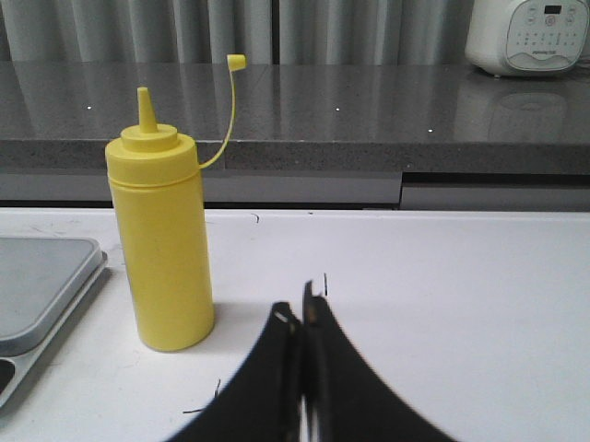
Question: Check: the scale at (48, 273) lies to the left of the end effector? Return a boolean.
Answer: True

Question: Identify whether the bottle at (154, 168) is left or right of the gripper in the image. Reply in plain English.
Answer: In this image, the bottle at (154, 168) sits on the gripper's left.

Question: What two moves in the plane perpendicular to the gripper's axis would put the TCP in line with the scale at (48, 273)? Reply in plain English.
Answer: In gripper coordinates, pointing the fingers straight at the scale at (48, 273) calls for a shift of 218 millimeters left and 122 millimeters down.

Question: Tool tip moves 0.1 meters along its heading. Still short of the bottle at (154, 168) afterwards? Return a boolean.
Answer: True

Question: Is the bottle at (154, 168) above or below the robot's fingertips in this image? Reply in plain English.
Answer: The bottle at (154, 168) appears above the robot's fingertips in the image.

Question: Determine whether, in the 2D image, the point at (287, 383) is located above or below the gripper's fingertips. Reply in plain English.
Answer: In the 2D image, the point at (287, 383) is below the gripper's fingertips.

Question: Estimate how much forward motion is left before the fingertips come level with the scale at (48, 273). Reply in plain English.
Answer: The forward distance from the fingertips along the gripper's pointing direction to the scale at (48, 273) is 256 millimeters.

